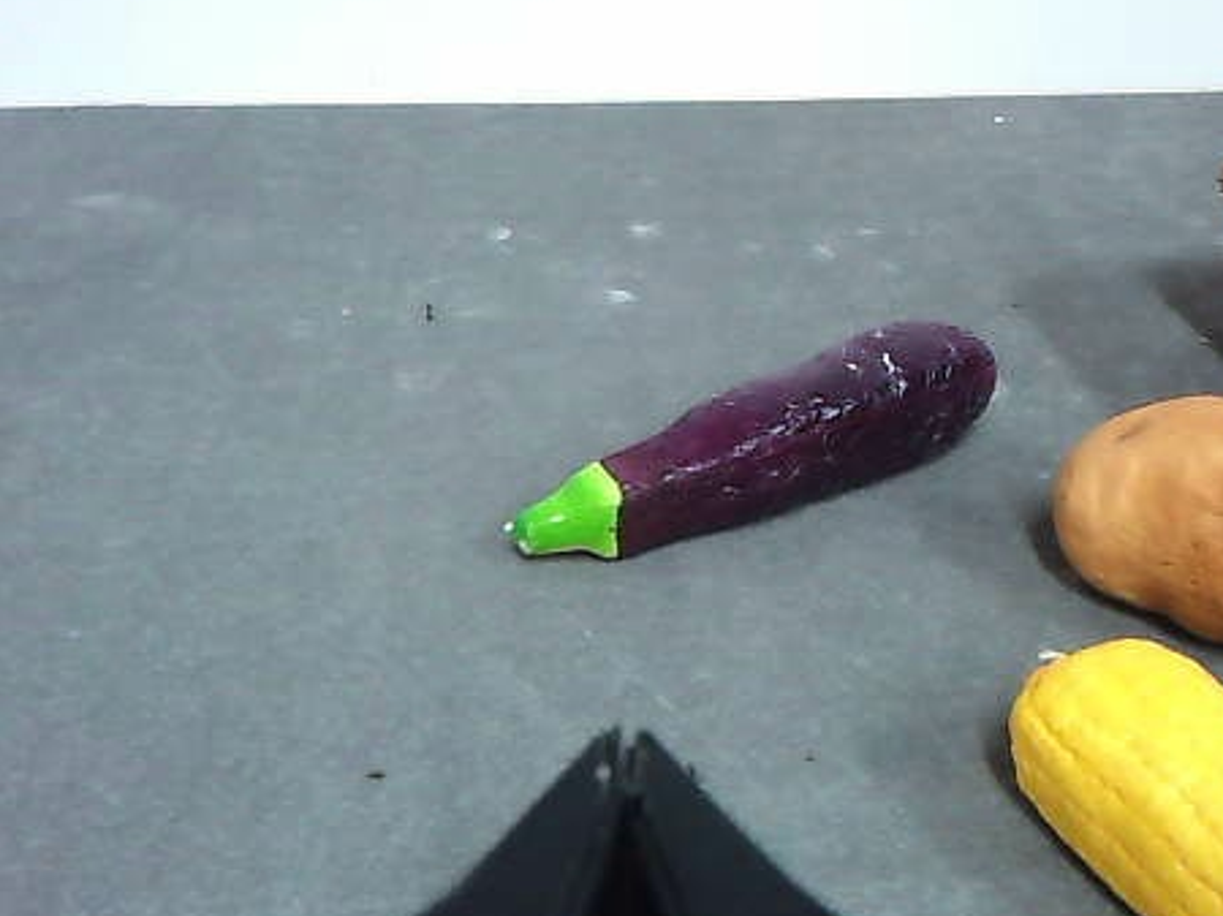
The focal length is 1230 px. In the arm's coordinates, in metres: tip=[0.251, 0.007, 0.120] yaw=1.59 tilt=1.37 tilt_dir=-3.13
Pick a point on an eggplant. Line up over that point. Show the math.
Eggplant: at (781, 436)
Going straight down, the gripper lands: below the picture
Error right in the picture ≈ 0.048 m
Error up in the picture ≈ 0.217 m
Picture right, in the arm's axes = (cos(yaw), sin(yaw)) = (cos(1.59), sin(1.59)) = (-0.019, 1.000)
Picture up, in the arm's axes = (-sin(yaw), cos(yaw)) = (-1.000, -0.019)
Move = error right · picture right + error up · picture up = 0.048 · (-0.019, 1.000) + 0.217 · (-1.000, -0.019) = (-0.218, 0.044) m
Goal = tip + move = (0.251, 0.007) + (-0.218, 0.044) = (0.033, 0.051) m
Distance to move = √((-0.218)² + 0.044²) = 0.222 m
Already lined up (within 0.02 m)? 0.222 ≥ 0.02, so no
